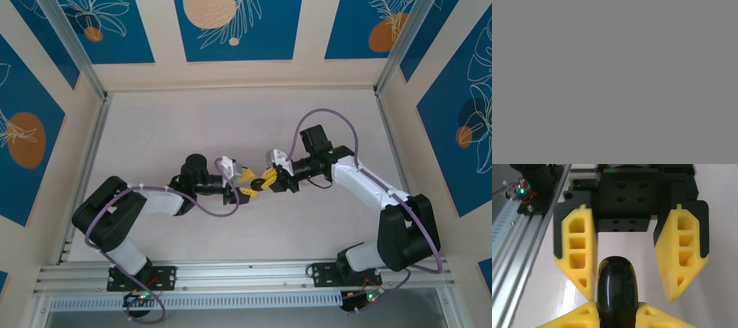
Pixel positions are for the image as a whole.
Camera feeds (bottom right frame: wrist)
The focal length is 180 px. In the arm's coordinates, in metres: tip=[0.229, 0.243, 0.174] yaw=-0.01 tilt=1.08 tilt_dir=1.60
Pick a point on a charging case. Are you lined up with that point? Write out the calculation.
Charging case: pixel (616, 277)
Where the gripper would land if it went straight down: (618, 313)
Offset right in the image ≈ 0.001 m
Offset up in the image ≈ 0.011 m
Image right, in the arm's axes = (cos(yaw), sin(yaw)) = (cos(-0.01), sin(-0.01)) = (1.000, -0.010)
Image up, in the arm's axes = (-sin(yaw), cos(yaw)) = (0.010, 1.000)
Move = offset right × image right + offset up × image up = 0.001 × (1.000, -0.010) + 0.011 × (0.010, 1.000) = (0.001, 0.011) m
Goal = tip + move = (0.229, 0.243) + (0.001, 0.011) = (0.230, 0.254) m
Length of the move = √(0.001² + 0.011²) = 0.011 m
Lined up (within 0.02 m)? 0.011 < 0.02, so yes
